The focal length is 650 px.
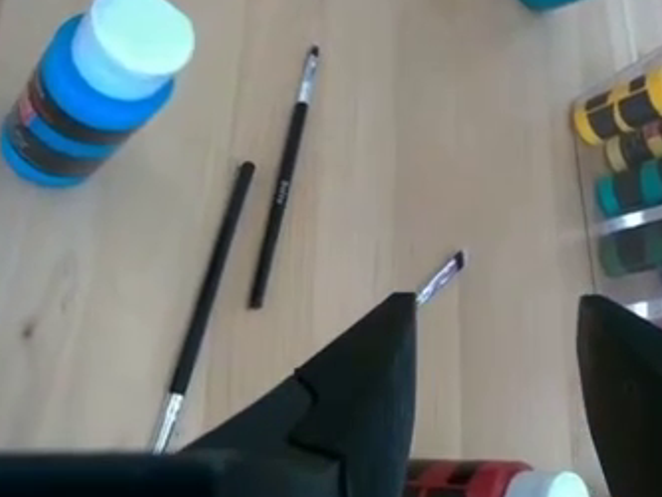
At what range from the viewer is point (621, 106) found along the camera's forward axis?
427mm

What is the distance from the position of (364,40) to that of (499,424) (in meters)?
0.229

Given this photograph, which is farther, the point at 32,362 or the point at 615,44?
the point at 615,44

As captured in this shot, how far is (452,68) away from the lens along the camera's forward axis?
39.9cm

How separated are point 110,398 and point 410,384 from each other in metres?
0.185

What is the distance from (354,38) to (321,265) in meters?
0.133

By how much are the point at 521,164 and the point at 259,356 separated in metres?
0.228

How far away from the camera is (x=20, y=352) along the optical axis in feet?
0.795

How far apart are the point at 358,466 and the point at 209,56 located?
10.64 inches

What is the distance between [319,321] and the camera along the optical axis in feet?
1.011

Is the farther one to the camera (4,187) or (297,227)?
(297,227)

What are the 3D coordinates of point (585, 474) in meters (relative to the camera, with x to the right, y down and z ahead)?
(0.158, 0.141, 0.389)

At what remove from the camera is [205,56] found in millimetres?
304

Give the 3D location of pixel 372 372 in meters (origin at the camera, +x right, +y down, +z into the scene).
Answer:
(0.005, 0.014, 0.077)

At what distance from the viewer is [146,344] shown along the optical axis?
26.4 centimetres

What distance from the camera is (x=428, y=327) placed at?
1.125ft

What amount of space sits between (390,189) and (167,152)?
0.389 ft

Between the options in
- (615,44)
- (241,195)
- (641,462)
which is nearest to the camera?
(641,462)

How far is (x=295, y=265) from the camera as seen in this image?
0.308 metres

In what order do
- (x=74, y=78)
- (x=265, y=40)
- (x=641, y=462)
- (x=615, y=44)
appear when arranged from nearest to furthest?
(x=641, y=462) → (x=74, y=78) → (x=265, y=40) → (x=615, y=44)

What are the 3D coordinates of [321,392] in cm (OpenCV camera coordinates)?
(-0.1, 1.6, 7.3)

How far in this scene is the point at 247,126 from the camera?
1.014 feet

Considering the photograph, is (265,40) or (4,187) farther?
(265,40)
